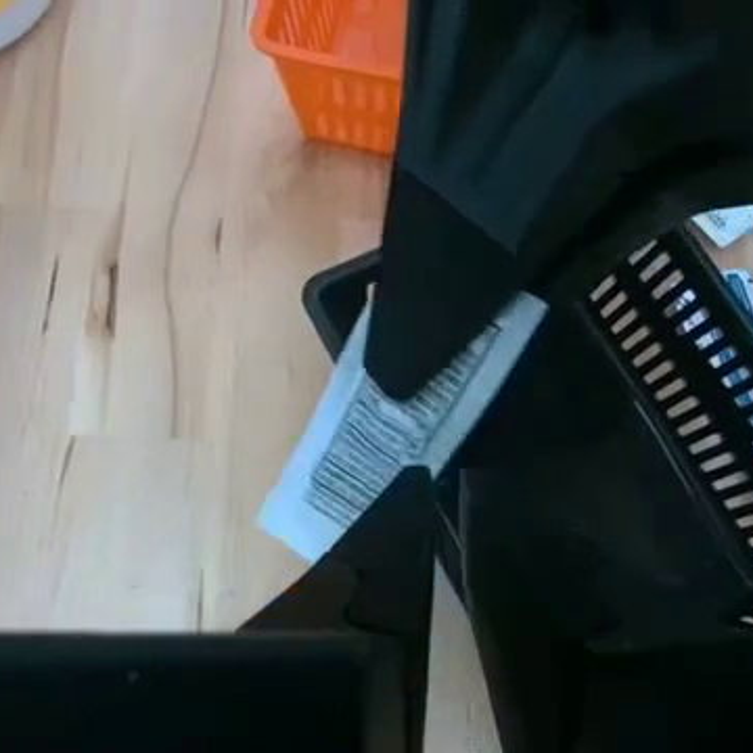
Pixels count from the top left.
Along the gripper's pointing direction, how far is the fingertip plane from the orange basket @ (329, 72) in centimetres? 13.6
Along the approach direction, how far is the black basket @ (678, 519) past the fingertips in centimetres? 10.3
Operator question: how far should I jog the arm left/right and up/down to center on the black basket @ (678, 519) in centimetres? right 8.8 / down 6.6
